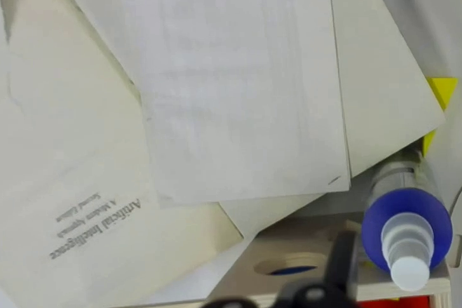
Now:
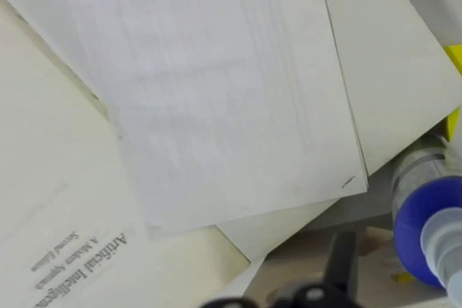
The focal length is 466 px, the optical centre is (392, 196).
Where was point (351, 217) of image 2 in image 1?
[333, 210]
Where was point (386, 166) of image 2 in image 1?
[368, 171]
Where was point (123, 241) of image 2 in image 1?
[138, 205]
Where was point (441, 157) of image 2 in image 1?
[411, 170]
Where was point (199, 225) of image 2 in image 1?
[204, 201]
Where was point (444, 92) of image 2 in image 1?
[422, 116]
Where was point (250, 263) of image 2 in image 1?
[243, 238]
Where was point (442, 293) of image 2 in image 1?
[389, 276]
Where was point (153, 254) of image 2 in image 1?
[161, 220]
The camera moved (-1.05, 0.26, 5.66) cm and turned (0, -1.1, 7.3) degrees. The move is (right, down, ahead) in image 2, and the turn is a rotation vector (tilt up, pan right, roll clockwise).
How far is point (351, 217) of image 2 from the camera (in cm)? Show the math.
Match in image 1: (333, 210)
Lens distortion: small
Without the rotation = (333, 210) rotated by (0, 1.1, -7.3) degrees = (344, 217)
Disparity in x = 344 - 351 = -7 px, too small to triangulate
Depth by eye ~ 34.0 cm
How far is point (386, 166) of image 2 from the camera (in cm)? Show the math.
Match in image 1: (368, 171)
Lens distortion: small
Without the rotation = (368, 171) rotated by (0, 1.1, -7.3) degrees = (374, 174)
Disparity in x = 374 - 386 = -12 px
Pixels from centre = 374 - 392 = -18 px
Depth = (focal length * move right - pixels from centre * move ahead) / disparity = (466 * (-1.05) - (-18) * 5.66) / (-12) = (-489.3 - (-101.88)) / (-12) = -387.42 / (-12) = 32.3 cm
